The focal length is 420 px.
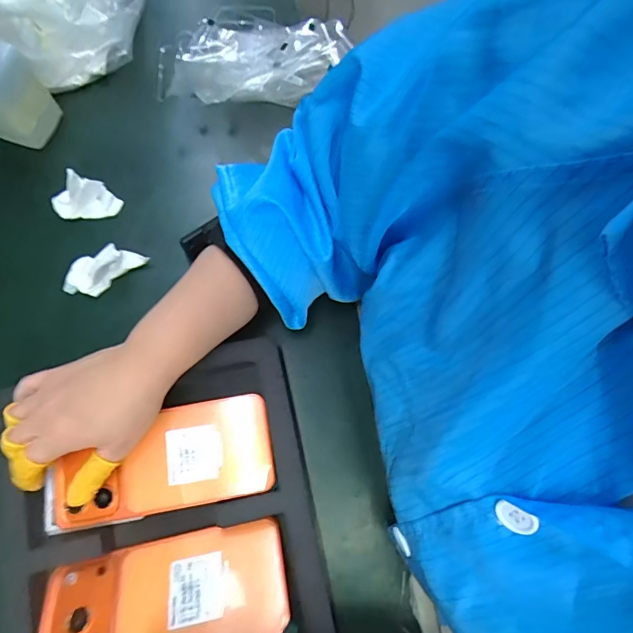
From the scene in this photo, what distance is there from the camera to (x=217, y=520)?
12.41 inches

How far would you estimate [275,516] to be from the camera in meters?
0.313

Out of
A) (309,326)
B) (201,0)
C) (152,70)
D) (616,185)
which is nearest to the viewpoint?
(616,185)

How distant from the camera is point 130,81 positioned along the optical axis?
0.447 m

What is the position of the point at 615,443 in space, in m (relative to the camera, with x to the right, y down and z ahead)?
(0.127, 0.054, 0.178)

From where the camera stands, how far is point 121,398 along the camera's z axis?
29.0 cm

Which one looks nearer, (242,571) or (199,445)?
(242,571)

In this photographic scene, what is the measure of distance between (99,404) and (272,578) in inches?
6.69

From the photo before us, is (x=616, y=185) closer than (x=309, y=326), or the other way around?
(x=616, y=185)

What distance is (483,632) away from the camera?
224 millimetres

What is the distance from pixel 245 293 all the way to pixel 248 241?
0.136ft

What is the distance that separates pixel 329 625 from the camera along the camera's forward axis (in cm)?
28.1

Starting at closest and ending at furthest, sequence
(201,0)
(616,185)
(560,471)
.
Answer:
(616,185)
(560,471)
(201,0)

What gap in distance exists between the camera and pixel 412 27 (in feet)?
0.737

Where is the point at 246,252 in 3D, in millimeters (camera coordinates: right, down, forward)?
(-50, -45, 298)

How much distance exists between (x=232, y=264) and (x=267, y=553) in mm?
211

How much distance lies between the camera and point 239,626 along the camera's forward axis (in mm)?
274

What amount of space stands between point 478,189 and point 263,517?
26.9 centimetres

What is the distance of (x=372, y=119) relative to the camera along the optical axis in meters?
0.225

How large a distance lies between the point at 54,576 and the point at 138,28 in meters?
0.485

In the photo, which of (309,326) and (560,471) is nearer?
(560,471)

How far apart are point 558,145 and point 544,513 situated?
6.10 inches

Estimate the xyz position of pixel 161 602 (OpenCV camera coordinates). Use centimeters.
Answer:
(-10.7, 19.7, 28.8)
